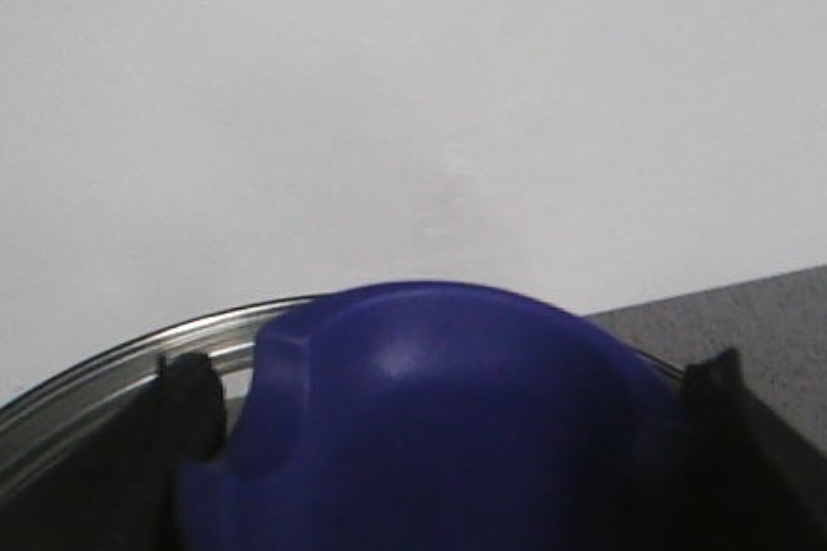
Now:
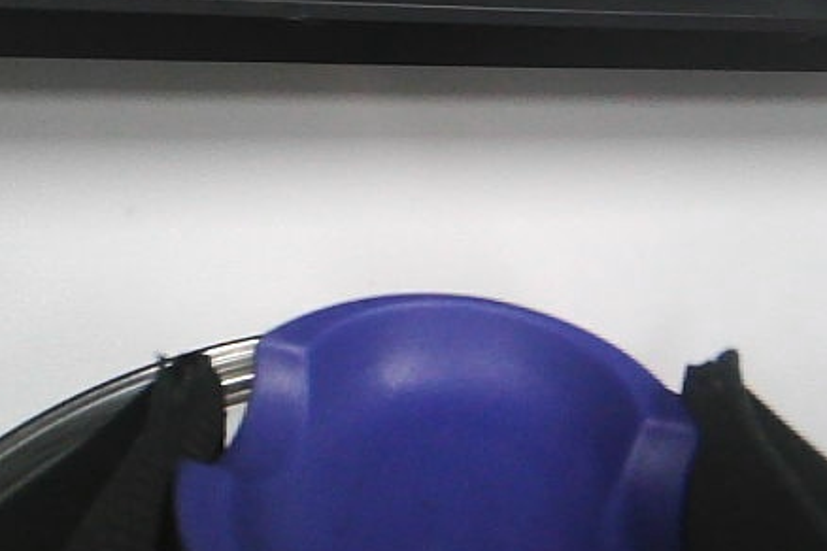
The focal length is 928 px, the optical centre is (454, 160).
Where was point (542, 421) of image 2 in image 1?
moved
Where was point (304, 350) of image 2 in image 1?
moved
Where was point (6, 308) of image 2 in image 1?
out of view
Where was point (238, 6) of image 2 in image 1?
out of view
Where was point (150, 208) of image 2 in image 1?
out of view
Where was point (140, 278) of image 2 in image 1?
out of view
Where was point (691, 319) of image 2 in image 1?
[483, 50]
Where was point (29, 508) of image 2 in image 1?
on the gripper
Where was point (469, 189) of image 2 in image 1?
out of view
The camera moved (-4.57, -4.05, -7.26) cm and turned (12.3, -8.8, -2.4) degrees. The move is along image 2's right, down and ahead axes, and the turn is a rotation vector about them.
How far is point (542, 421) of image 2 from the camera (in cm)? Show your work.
Same point in image 1: it moved, so can't triangulate
Estimated depth ≈ 12.1 cm
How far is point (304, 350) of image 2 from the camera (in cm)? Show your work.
Same point in image 1: it moved, so can't triangulate
Estimated depth ≈ 11.7 cm
